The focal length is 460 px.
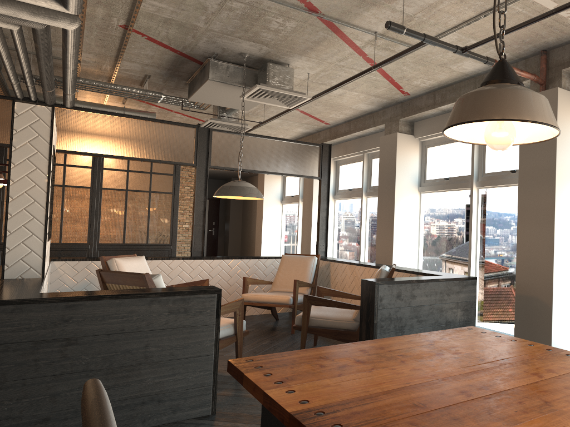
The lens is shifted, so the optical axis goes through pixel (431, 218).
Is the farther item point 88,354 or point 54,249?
point 54,249

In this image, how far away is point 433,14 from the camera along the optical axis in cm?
393

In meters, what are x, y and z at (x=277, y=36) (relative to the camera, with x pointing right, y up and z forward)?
(-1.50, 1.76, 4.47)

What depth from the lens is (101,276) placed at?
3.41 metres

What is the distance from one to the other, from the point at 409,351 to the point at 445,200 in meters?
4.78

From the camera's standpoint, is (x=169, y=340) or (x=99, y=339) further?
(x=169, y=340)

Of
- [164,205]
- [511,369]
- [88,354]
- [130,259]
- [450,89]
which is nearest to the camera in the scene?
[511,369]

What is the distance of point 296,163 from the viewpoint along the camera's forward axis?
778 centimetres

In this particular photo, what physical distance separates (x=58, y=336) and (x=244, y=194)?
7.66 ft

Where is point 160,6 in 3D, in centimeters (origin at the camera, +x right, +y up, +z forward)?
(-231, 180, 393)

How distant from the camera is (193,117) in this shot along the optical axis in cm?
794

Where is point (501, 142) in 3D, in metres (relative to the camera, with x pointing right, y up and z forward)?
(0.21, 0.23, 1.40)

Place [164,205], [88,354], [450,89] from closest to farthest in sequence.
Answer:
[88,354], [450,89], [164,205]

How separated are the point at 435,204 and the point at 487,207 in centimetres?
104

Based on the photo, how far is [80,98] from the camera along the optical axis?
694cm

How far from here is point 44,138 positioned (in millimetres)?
3437

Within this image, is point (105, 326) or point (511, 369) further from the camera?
point (105, 326)

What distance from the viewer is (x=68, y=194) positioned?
265 inches

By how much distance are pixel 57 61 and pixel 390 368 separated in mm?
6139

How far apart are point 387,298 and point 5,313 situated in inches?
94.1

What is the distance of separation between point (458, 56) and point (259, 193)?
2537 mm

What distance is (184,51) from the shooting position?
16.2 feet

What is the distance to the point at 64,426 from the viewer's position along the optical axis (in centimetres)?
258
